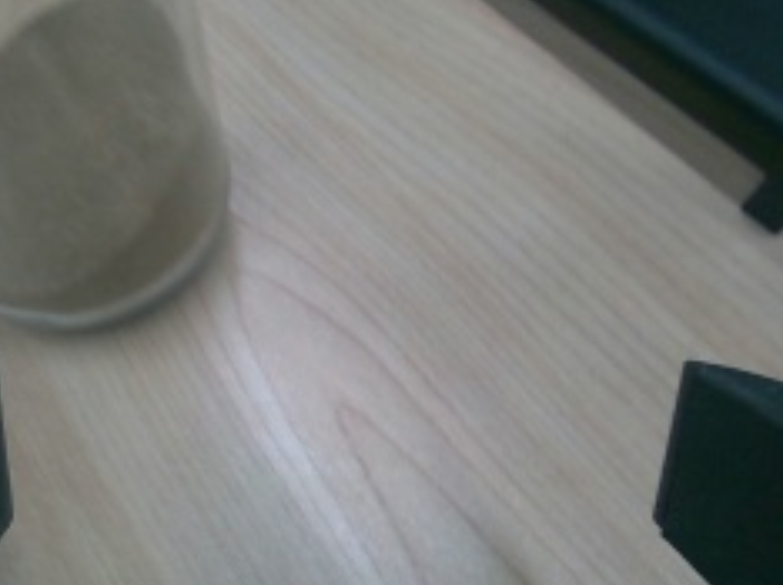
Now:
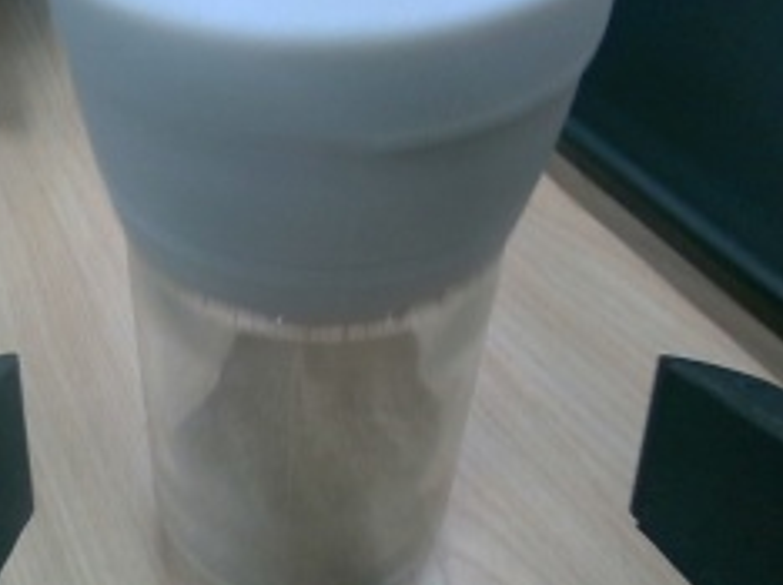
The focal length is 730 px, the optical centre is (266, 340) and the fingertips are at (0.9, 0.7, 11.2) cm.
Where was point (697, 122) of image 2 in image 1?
out of view
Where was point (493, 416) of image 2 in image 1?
[296, 142]
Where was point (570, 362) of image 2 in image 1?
[384, 91]
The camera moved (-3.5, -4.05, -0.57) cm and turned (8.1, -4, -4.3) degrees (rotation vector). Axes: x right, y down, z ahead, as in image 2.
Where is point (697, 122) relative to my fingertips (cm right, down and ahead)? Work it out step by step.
In image 1: out of view, so can't triangulate
Depth ≈ 25.2 cm
Right of the camera = (x - centre x) · depth / focal length = (697 - 266) · 25.2 / 730 = 14.9 cm
Down from the camera = (y - centre y) · depth / focal length = (122 - 340) · 25.2 / 730 = -7.5 cm
From the fingertips = (right, down, depth) - fingertips = (14.9, -7.5, 25.2) - (0.9, 0.7, 11.2) = (14.0, -8.2, 14.0) cm
Would closing now pinch that exact spot? no
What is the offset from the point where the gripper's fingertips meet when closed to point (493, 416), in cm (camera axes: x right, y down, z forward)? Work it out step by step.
In image 1: (296, 142)
Lens distortion: small
With the camera's turn undone = (296, 142) rotated by (-8.1, 4, 4.3) degrees = (356, 253)
Parallax in y = 253 - 416 = -163 px
Pixels from centre = 253 - 340 = -87 px
Depth = (focal length · move down - pixels from centre · move ahead) / parallax = (730 · (-4.05) - (-87) · (-0.57)) / (-163) = (-2956.5 - 49.59) / (-163) = -3006.09 / (-163) = 18.4 cm
Right of the camera = (x - centre x) · depth / focal length = (493 - 266) · 18.4 / 730 = 5.7 cm
Down from the camera = (y - centre y) · depth / focal length = (416 - 340) · 18.4 / 730 = 1.9 cm
From the fingertips = (right, down, depth) - fingertips = (5.7, 1.9, 18.4) - (0.9, 0.7, 11.2) = (4.8, 1.2, 7.2) cm
Would closing now pinch that exact spot? no
